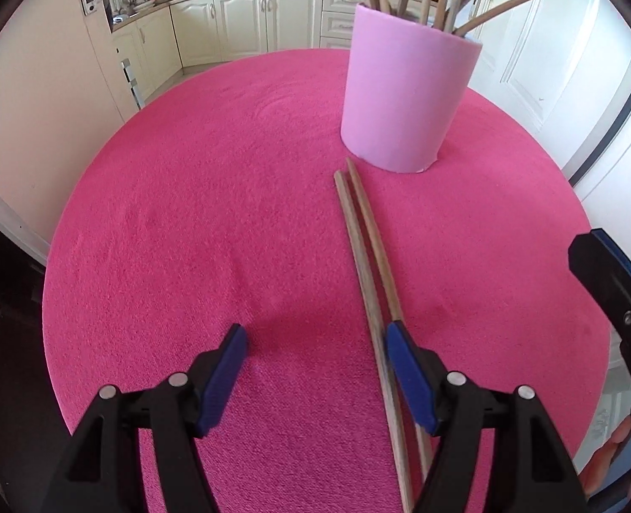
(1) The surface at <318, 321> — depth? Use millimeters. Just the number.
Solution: 118
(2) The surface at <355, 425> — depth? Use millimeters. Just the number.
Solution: 97
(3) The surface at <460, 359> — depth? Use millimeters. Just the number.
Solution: 111
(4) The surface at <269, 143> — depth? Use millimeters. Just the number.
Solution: 170
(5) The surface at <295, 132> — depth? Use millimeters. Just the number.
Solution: 178
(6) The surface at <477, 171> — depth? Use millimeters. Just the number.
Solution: 176
